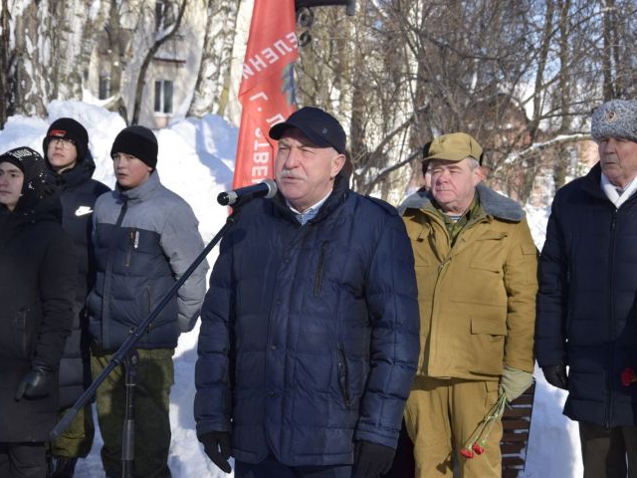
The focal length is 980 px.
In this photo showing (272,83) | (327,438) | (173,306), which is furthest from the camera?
(272,83)

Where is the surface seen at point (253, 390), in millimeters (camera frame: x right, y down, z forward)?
(-241, 562, 3630)

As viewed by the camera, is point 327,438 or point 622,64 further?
point 622,64

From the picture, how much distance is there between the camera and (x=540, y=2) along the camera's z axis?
1268 cm

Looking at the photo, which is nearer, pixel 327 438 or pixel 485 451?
pixel 327 438

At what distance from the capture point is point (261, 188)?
3.75 metres

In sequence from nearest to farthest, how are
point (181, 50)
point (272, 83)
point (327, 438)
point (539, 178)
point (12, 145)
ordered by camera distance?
point (327, 438) → point (272, 83) → point (12, 145) → point (539, 178) → point (181, 50)

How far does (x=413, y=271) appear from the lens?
3800 millimetres

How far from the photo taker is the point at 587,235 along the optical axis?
4.63 m

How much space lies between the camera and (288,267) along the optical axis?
364 cm

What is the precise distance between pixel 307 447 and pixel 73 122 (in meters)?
3.35

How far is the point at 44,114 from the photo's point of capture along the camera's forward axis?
47.5 ft

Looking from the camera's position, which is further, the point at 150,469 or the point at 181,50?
the point at 181,50

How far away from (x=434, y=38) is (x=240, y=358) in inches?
346

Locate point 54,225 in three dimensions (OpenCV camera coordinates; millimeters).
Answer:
(-1386, -70, 5143)

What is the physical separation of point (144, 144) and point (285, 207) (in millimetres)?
2228

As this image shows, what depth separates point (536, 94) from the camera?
41.6 ft

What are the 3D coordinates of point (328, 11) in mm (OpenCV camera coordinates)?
(158, -3440, 14845)

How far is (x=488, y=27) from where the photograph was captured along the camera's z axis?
12.0 m

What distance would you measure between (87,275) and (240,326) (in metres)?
2.40

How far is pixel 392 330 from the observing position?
360 centimetres

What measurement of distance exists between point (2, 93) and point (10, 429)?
1074 cm

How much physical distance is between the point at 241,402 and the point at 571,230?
1940 millimetres
